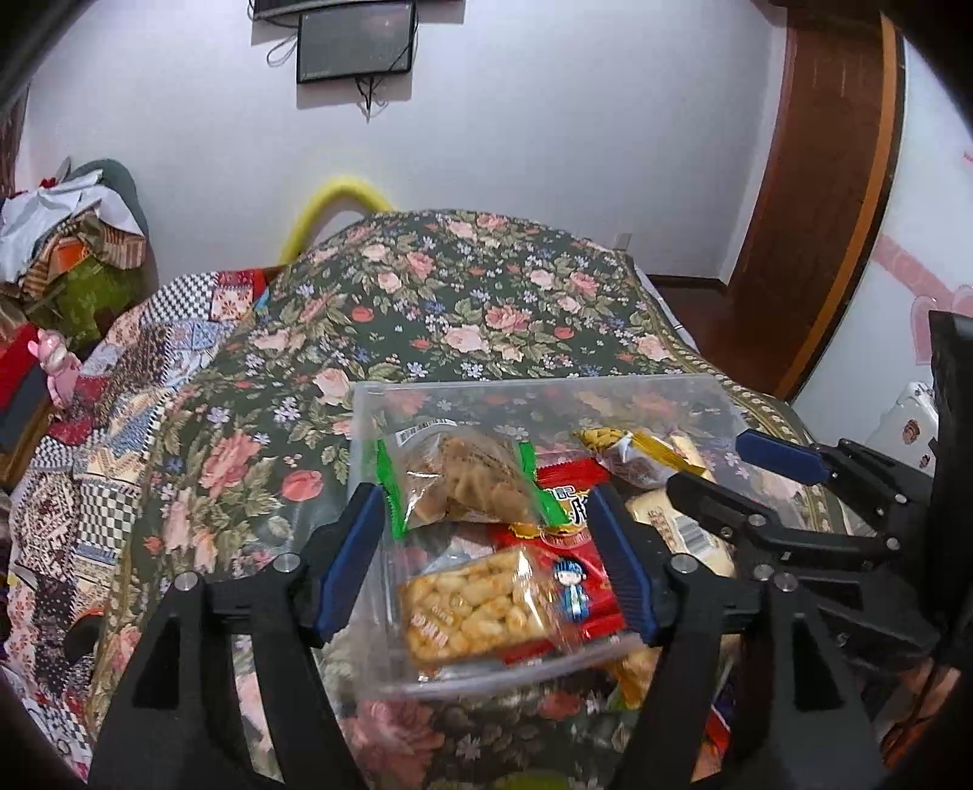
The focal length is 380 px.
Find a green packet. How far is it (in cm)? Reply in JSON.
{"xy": [437, 470], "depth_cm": 18.4}
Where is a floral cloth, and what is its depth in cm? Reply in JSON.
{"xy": [424, 295], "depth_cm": 48.7}
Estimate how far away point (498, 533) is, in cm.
20.0
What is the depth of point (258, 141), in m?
0.920
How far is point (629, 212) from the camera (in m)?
1.547
